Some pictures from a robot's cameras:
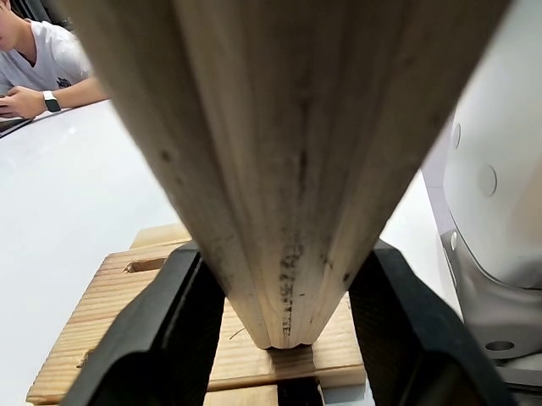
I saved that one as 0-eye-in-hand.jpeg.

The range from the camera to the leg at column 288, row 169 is 44 mm.
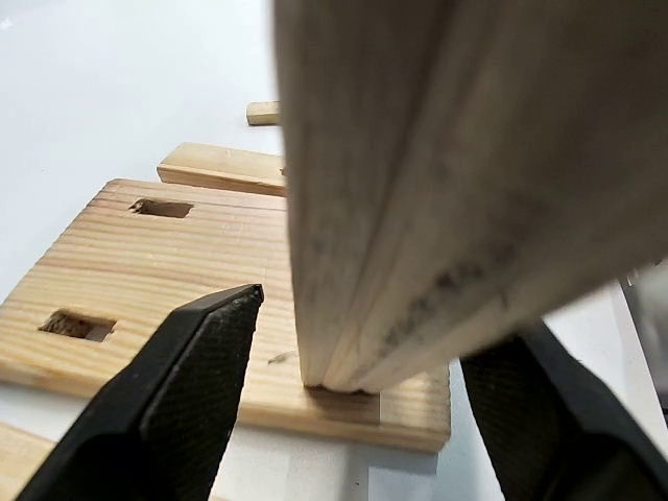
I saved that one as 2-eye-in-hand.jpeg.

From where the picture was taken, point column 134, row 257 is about 177 mm away.
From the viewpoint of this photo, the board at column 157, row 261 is 176 mm away.
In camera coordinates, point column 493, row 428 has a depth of 72 mm.
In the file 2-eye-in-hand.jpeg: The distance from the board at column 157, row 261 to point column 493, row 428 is 178 mm.
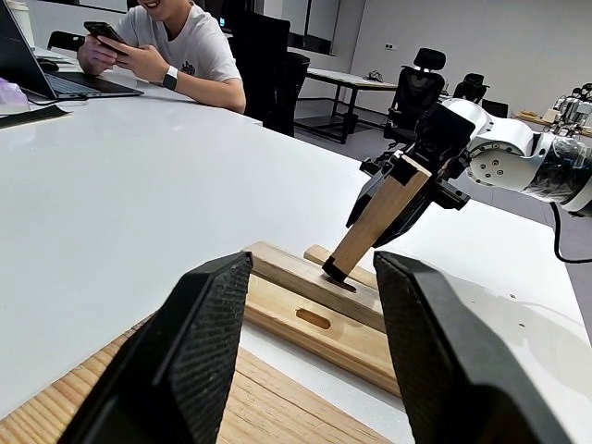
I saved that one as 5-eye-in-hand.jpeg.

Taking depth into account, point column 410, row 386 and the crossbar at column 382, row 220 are 187 mm apart.
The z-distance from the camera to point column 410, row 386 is 70 mm.
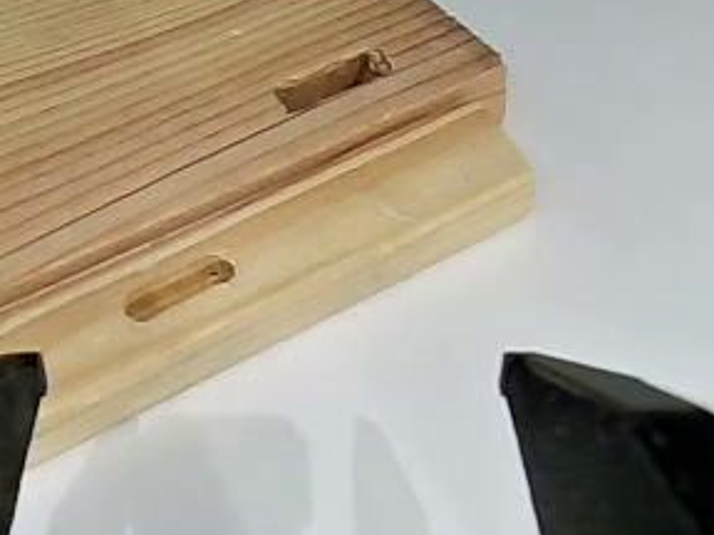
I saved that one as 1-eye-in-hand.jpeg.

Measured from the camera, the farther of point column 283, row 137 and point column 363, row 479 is point column 283, row 137.
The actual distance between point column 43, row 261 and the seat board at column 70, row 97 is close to 61 mm.
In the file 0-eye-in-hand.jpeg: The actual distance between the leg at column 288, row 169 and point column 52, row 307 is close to 324 mm.
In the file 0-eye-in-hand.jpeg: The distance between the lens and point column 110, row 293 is 223 mm.
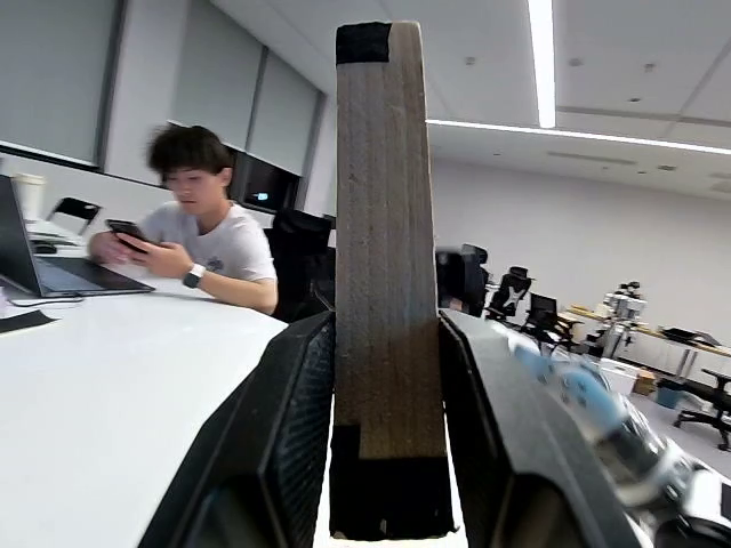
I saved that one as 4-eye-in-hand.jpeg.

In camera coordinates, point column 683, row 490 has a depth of 260 mm.
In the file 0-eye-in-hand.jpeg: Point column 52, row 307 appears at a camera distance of 254 mm.
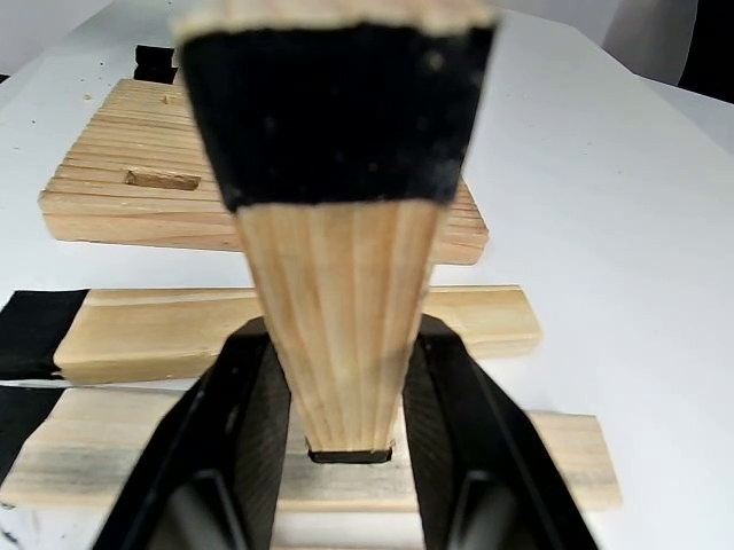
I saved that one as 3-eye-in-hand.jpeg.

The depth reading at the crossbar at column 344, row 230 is 50 mm.
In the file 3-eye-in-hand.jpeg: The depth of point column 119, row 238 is 178 mm.
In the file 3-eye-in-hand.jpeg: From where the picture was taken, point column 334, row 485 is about 106 mm away.
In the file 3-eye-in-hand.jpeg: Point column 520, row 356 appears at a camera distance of 182 mm.
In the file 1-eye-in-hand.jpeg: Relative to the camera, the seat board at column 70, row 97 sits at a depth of 222 mm.
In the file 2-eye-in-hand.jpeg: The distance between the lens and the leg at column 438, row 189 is 53 mm.
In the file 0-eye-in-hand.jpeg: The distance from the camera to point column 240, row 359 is 136 mm.
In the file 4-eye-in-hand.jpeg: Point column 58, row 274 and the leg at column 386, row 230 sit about 1052 mm from each other.
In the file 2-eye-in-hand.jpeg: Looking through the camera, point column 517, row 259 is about 54 mm away.
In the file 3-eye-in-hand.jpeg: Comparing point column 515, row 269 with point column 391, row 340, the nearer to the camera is point column 391, row 340.
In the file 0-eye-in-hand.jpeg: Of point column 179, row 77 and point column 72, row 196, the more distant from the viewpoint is point column 72, row 196.
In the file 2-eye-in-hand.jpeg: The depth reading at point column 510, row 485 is 66 mm.
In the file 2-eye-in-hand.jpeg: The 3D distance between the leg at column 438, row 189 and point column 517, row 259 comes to 18 mm.
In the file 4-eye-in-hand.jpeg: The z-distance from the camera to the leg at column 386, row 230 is 100 mm.
